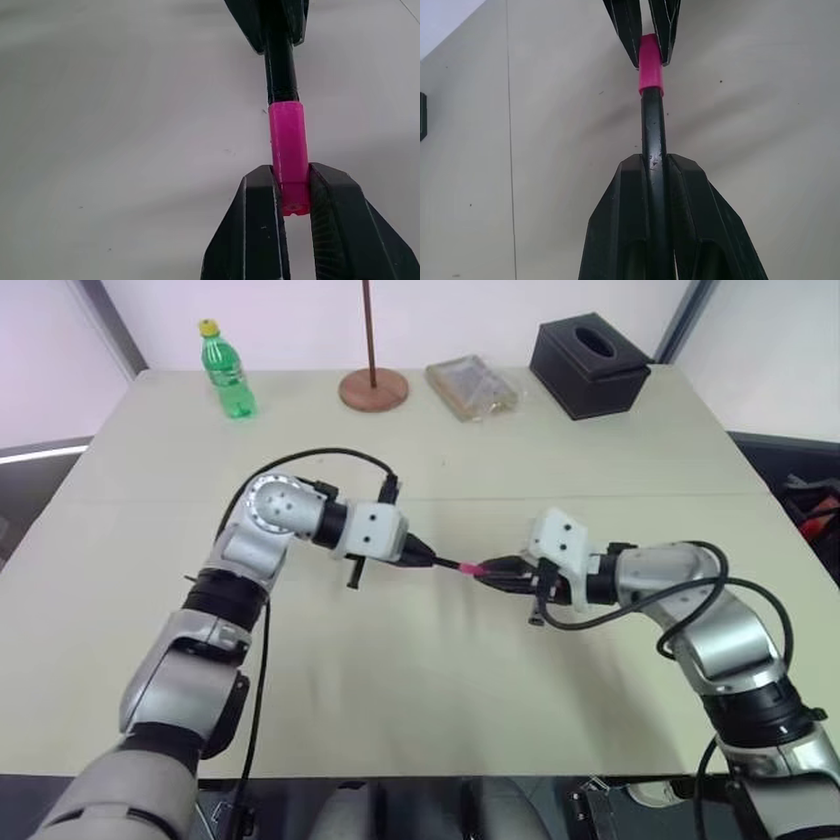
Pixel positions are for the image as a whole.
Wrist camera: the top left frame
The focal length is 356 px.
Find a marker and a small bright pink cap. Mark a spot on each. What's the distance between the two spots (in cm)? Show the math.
Marker: at (279, 79), depth ~ 10.6 cm
Small bright pink cap: at (286, 147), depth ~ 9.9 cm
Difference in the image plane ~ 2.0 cm
Depth difference = 10.6 - 9.9 = 0.7 cm
Straight-line distance = sqrt(difference in the image plane**2 + depth difference**2) = sqrt(2.0**2 + 0.7**2) = 2.1 cm
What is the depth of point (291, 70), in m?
0.107
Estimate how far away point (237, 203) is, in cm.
7.5
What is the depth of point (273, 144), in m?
0.101
